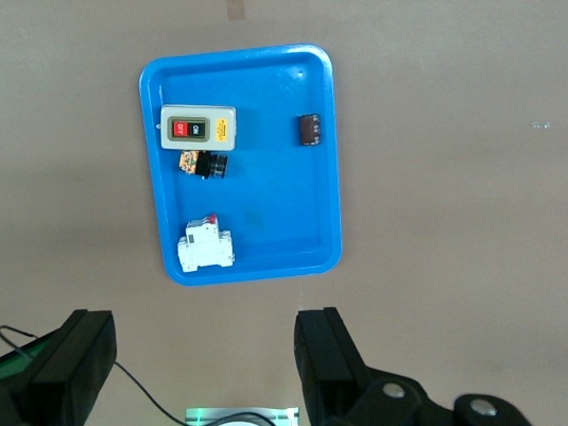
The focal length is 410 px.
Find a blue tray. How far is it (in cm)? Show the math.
Location: (276, 198)
Opposite edges: (233, 51), (256, 279)
Apparent span = √((256 - 233)² + (279 - 51)²) = 229 px
True span ≈ 32.7 cm
Distance = focal length · true span / apparent span = 410 · 32.7 / 229 = 58.5 cm
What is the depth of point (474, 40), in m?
0.57
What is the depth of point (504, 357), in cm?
67.9
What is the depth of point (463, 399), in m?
0.11
